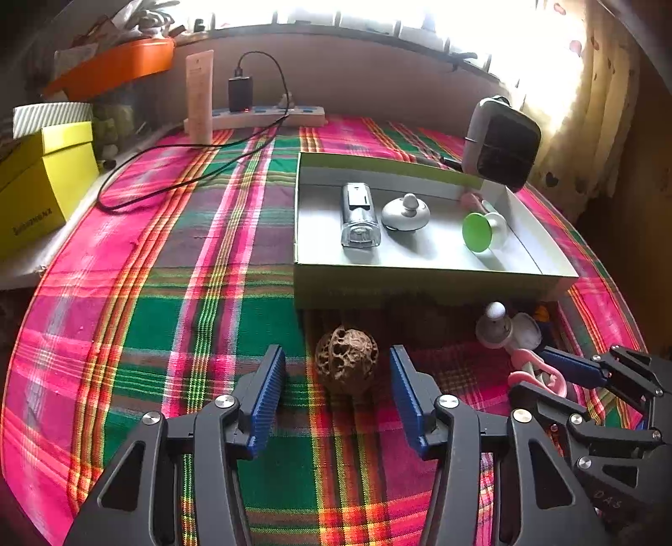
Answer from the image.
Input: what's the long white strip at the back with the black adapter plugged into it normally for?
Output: powering several devices from one outlet
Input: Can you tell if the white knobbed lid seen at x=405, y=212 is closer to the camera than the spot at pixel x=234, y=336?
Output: no
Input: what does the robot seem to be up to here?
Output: it looks like it's about to pick up the brown holey ball, maybe to put it in the open box.
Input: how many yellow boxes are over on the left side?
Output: there's one yellow box on the left.
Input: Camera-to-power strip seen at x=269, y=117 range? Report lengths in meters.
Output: 0.357 metres
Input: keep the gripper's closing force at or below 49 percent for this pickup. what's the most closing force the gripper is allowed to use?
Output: it can use up to 49 percent.
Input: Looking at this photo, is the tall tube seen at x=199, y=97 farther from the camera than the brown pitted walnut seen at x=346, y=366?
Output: yes
